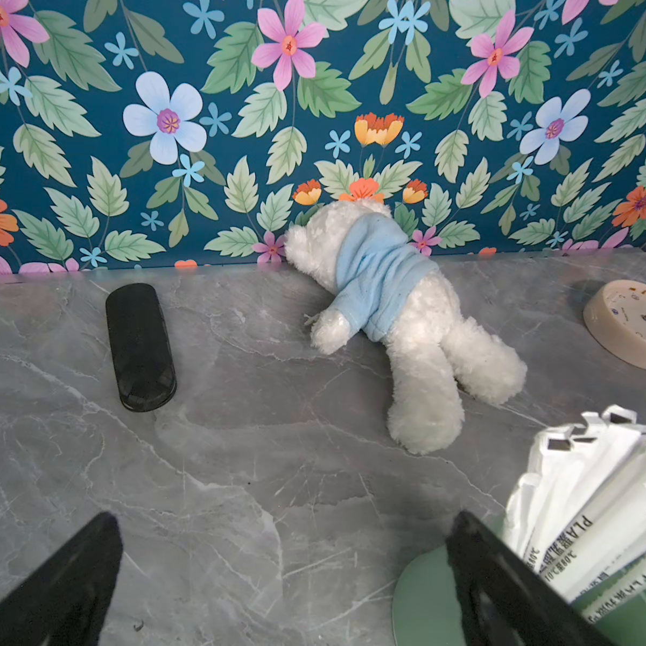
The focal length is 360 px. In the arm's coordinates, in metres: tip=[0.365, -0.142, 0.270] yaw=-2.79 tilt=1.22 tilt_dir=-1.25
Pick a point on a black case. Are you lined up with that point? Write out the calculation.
Black case: pixel (141, 346)
Where the gripper would land, going straight down: (259, 630)
Error right in the picture ≈ -0.142 m
Error up in the picture ≈ 0.223 m
Picture right, in the arm's axes = (cos(yaw), sin(yaw)) = (cos(-2.79), sin(-2.79)) = (-0.939, -0.344)
Picture up, in the arm's axes = (-sin(yaw), cos(yaw)) = (0.344, -0.939)
Move = error right × picture right + error up × picture up = -0.142 × (-0.939, -0.344) + 0.223 × (0.344, -0.939) = (0.210, -0.161) m
Target = tip + move = (0.365, -0.142) + (0.210, -0.161) = (0.575, -0.303) m
Length of the move = √(0.210² + (-0.161)²) = 0.265 m
Lined up (within 0.02 m)? 0.265 ≥ 0.02, so no
